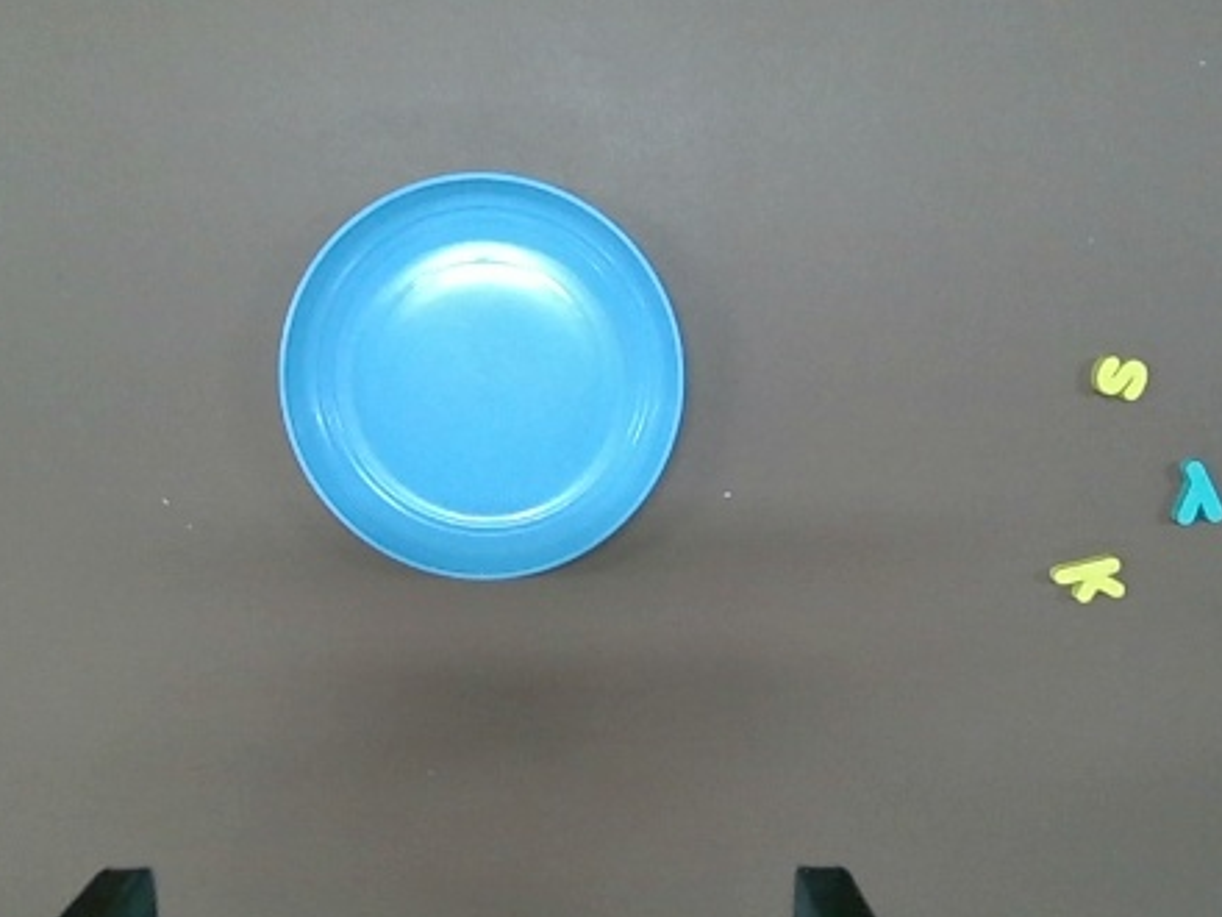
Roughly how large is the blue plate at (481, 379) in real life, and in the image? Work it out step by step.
Actual size ≈ 19.7 cm
Edges: (392, 196), (573, 559)
Apparent size = √((573 − 392)² + (559 − 196)²) = 406 px
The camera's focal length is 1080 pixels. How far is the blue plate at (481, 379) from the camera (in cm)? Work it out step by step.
Distance from the camera = focal length × actual size / apparent size = 1080 × 19.7 / 406 = 52.4 cm
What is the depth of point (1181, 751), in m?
0.57
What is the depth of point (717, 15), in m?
0.52
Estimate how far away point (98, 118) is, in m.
0.53
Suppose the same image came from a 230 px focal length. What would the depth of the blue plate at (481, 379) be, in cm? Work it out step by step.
Distance from the camera = focal length × actual size / apparent size = 230 × 19.7 / 406 = 11.2 cm
